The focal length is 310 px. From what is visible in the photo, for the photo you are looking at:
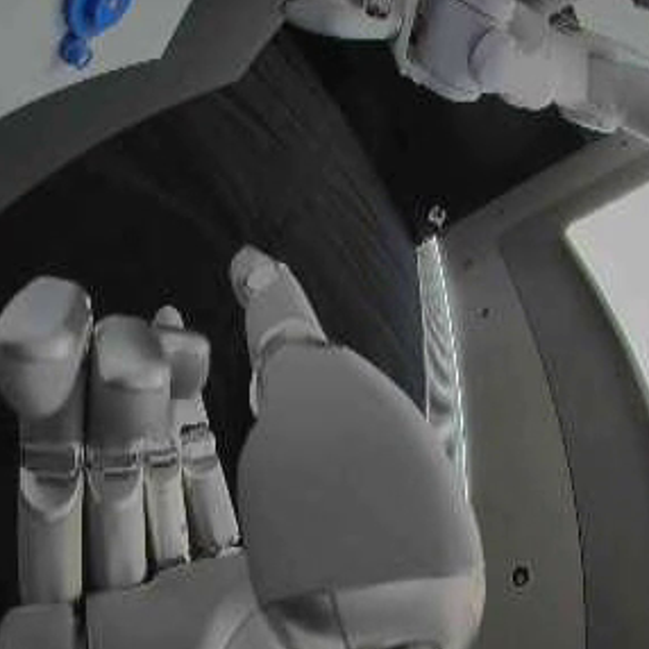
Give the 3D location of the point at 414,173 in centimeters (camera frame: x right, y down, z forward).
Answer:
(86.7, -112.0, 277.7)

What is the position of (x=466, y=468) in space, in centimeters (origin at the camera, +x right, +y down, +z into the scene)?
(79.1, 58.2, 152.5)

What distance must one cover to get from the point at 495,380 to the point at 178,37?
190.2 centimetres

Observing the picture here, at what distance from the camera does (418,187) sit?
282.4cm

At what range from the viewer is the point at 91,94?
21.8cm

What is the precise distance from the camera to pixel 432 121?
8.103 feet

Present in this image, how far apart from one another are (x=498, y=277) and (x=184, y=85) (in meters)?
2.223

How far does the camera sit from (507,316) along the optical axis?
1866mm

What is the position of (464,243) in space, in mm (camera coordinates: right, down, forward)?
(1218, -566, 2574)

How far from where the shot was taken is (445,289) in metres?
2.434

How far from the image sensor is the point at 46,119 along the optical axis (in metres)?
0.176

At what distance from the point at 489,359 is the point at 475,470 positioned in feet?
1.867

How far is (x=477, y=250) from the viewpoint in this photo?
2.399m

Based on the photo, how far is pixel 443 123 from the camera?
2444 mm

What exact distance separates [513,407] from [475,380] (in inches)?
11.91

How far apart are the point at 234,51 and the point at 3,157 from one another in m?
0.466

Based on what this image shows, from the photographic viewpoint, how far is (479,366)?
1823mm

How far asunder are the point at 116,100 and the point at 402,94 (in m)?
2.733
